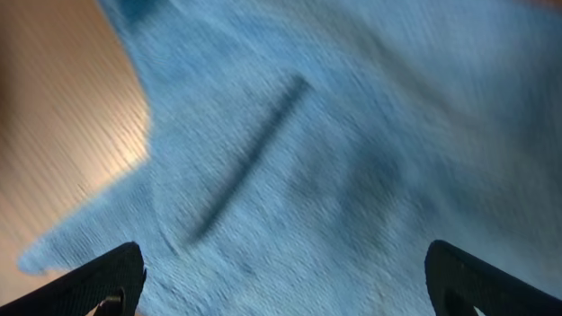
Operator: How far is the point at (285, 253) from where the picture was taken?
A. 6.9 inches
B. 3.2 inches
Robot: A
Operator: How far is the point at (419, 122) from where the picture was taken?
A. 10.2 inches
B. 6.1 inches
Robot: B
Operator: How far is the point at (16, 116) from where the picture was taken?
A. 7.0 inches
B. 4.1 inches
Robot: A
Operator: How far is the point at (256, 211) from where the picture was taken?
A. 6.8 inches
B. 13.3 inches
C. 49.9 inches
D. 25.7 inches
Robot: A
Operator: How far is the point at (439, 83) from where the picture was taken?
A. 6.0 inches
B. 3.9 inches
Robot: A
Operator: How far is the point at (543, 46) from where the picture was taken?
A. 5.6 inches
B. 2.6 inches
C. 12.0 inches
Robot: A
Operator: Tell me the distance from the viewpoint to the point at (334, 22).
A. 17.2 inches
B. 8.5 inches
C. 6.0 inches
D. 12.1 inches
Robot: C
